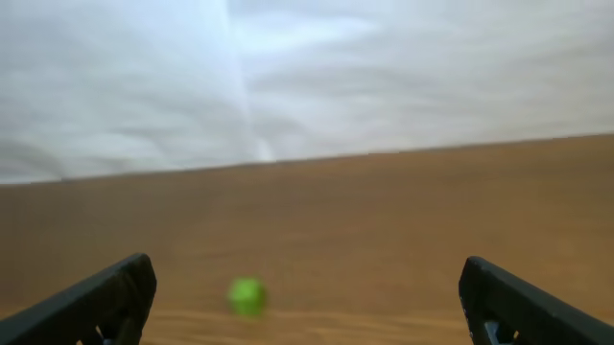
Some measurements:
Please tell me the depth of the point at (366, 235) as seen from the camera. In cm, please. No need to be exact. I'd estimate 40 centimetres.
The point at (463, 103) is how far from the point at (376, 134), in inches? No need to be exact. approx 7 inches
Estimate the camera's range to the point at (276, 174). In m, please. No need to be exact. Estimated at 0.58 metres.
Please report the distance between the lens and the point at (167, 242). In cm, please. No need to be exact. Estimated at 44 centimetres.
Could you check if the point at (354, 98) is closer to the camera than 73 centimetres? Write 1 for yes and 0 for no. 1
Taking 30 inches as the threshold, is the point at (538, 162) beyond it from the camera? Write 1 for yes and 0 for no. 0
